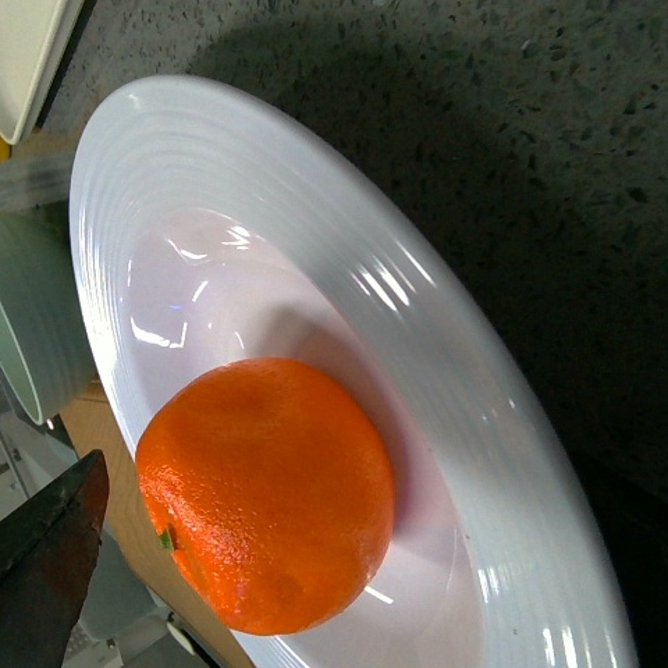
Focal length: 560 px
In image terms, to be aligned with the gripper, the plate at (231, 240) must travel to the right.
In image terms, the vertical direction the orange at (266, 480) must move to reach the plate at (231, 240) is up.
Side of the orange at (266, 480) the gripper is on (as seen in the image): right
